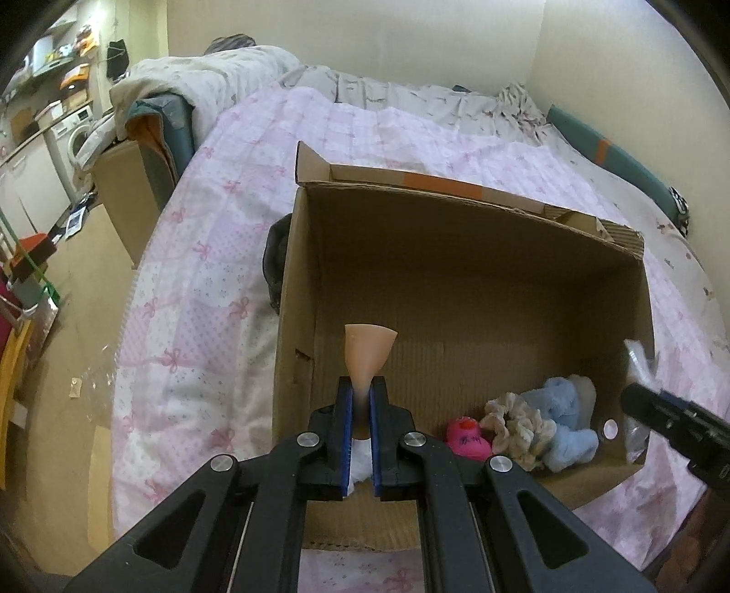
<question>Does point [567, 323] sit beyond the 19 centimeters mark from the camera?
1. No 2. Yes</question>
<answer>2. Yes</answer>
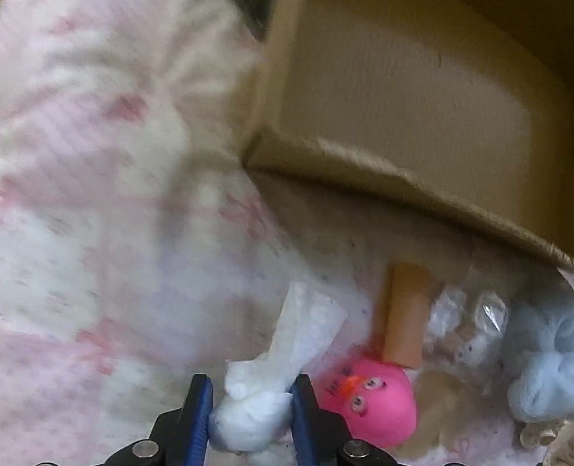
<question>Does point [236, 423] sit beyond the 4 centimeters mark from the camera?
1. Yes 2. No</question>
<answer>1. Yes</answer>
